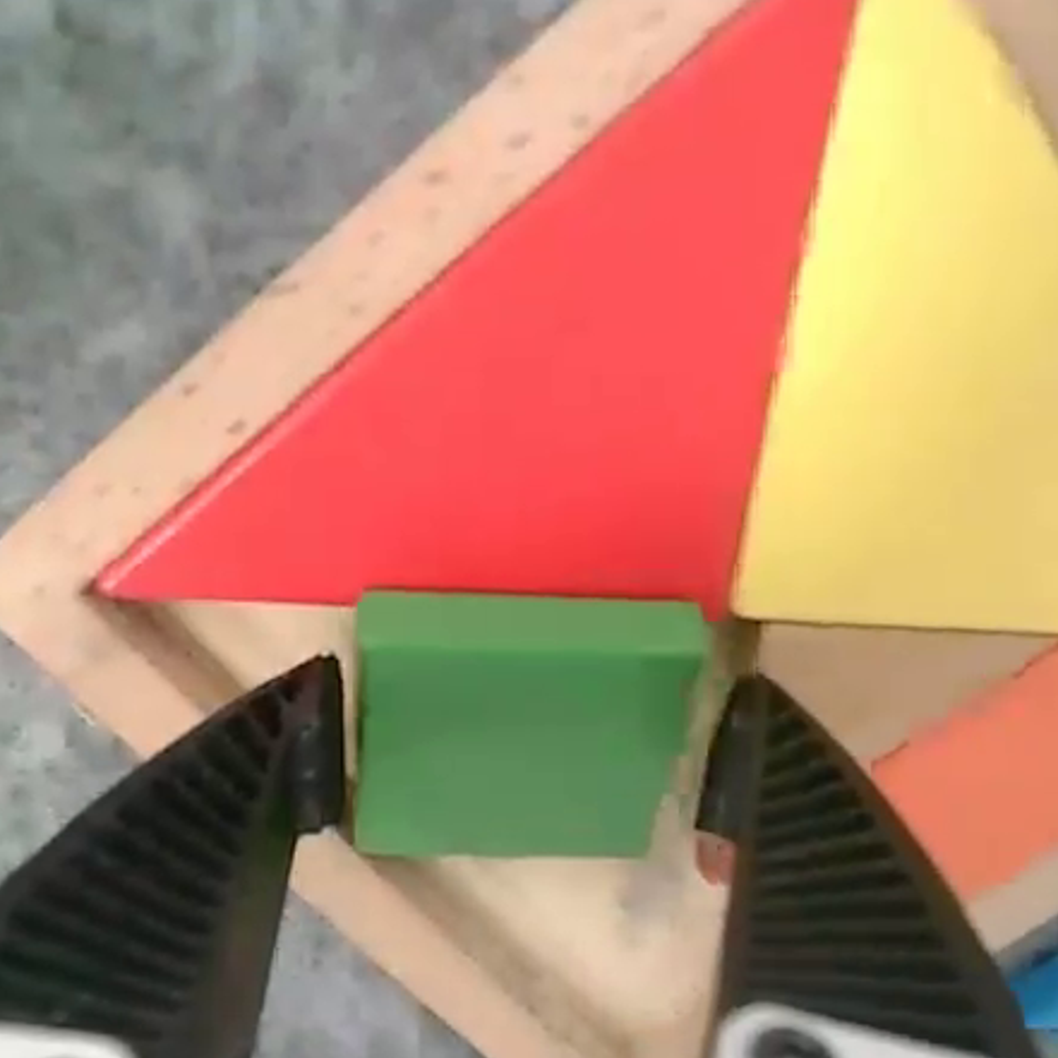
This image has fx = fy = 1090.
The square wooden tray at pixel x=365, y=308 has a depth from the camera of 4.2 in.
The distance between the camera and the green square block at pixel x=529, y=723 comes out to 4.7 in.
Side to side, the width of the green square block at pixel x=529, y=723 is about 1.4 in.
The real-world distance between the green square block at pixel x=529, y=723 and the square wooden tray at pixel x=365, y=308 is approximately 1.9 in.
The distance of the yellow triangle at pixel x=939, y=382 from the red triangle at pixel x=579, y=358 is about 1.4 in.
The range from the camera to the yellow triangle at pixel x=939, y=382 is 4.3 in.
